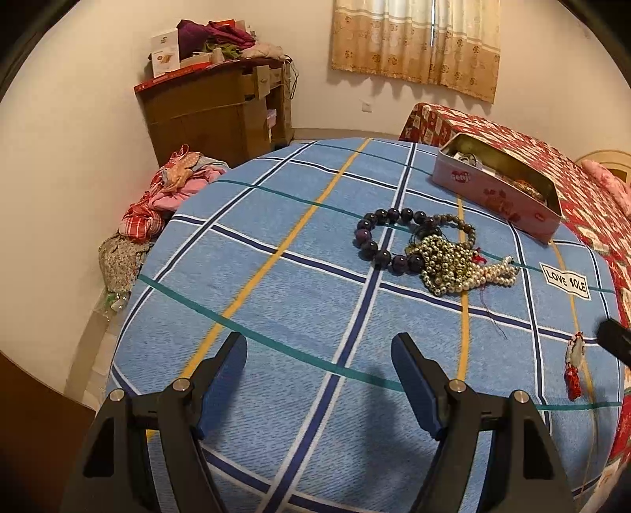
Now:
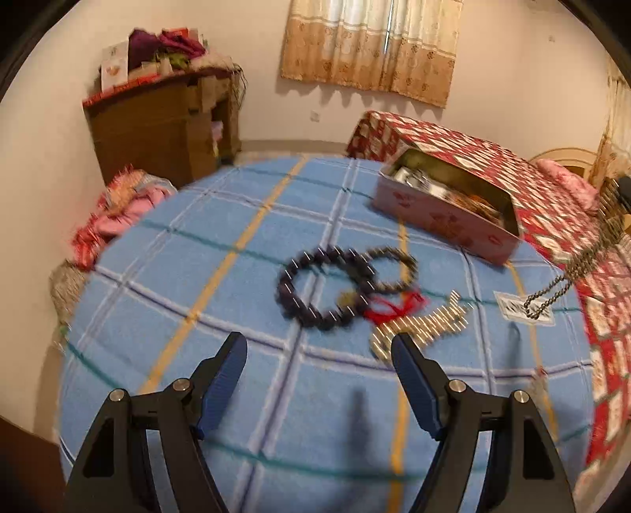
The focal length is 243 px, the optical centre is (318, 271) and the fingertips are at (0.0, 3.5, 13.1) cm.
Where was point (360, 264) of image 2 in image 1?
[428, 224]
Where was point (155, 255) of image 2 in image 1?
[238, 204]
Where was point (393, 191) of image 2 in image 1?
[450, 168]
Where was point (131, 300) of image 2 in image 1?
[217, 237]
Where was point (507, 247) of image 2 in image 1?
[551, 225]
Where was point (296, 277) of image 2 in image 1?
[373, 229]
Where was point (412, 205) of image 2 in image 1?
[467, 181]
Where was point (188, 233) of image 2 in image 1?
[268, 188]
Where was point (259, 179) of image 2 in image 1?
[331, 152]
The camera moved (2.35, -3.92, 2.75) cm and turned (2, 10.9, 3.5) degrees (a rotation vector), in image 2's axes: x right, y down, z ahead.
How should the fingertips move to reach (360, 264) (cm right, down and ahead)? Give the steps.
In image 1: (428, 224)
Lens distortion: too large to triangulate
Depth: about 20.4 cm
Right of the camera = (x - centre x) * depth / focal length = (360 - 318) * 20.4 / 243 = 3.5 cm
Down from the camera = (y - centre y) * depth / focal length = (264 - 271) * 20.4 / 243 = -0.6 cm
From the fingertips = (right, down, depth) - fingertips = (3.5, -0.6, 20.4) - (0.0, 3.5, 13.1) = (3.5, -4.1, 7.3) cm
Between the fingers? no
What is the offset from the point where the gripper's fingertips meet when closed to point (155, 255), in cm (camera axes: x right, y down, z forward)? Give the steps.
In image 1: (238, 204)
Lens distortion: large, but it mostly cancels out here
With the camera's turn undone = (238, 204) rotated by (-2, -10.9, -3.5) degrees = (180, 214)
Parallax in y = 214 - 255 = -41 px
Pixels from centre = 214 - 271 = -57 px
Depth = (focal length * move down - pixels from centre * move ahead) / parallax = (243 * (-3.92) - (-57) * 2.75) / (-41) = (-952.56 - (-156.75)) / (-41) = -795.81 / (-41) = 19.4 cm
Right of the camera: about -15.5 cm
Down from the camera: about -1.5 cm
From the fingertips = (right, down, depth) - fingertips = (-15.5, -1.5, 19.4) - (0.0, 3.5, 13.1) = (-15.5, -5.0, 6.3) cm
Between the fingers? no
